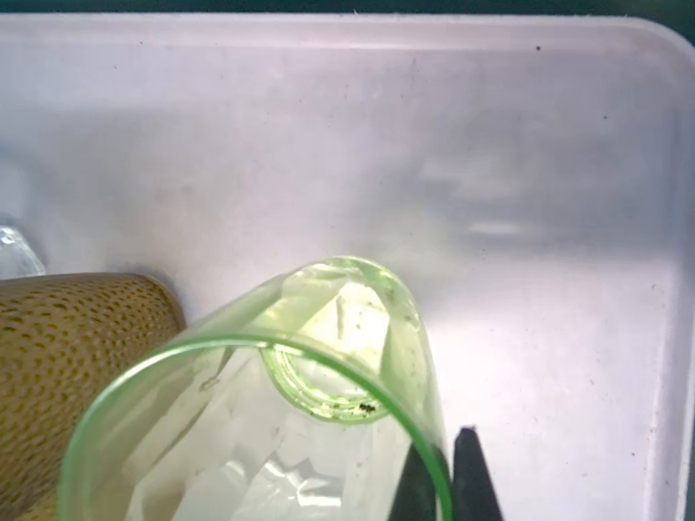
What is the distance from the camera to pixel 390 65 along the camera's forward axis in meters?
0.18

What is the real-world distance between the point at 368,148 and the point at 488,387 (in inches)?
4.08

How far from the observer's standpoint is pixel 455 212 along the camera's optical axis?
0.18 m

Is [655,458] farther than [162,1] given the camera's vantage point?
No

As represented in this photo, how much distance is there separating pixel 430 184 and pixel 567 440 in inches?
4.32

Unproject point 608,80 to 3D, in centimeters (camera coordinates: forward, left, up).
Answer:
(14.7, -9.6, 6.2)

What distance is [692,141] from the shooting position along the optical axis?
140 millimetres

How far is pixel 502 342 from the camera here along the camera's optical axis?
7.01 inches

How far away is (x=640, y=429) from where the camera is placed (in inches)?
6.47

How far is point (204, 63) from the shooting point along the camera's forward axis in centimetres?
20.5

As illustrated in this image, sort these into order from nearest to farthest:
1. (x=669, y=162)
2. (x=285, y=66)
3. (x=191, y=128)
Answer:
1. (x=669, y=162)
2. (x=285, y=66)
3. (x=191, y=128)

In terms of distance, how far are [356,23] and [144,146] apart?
0.368 ft

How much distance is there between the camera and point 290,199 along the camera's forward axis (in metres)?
0.20

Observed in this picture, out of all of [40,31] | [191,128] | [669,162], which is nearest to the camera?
[669,162]

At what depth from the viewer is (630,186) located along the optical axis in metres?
0.15

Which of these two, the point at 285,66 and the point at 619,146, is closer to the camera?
the point at 619,146

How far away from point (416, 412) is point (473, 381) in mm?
106

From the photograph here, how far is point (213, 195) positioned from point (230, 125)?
3.0cm

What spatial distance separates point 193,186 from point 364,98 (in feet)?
0.29

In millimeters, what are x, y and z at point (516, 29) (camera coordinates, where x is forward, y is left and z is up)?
(155, -64, 82)

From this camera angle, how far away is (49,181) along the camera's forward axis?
0.800 feet

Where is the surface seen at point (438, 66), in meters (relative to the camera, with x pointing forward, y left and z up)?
(0.169, -0.036, 0.072)

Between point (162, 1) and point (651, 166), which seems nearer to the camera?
point (651, 166)
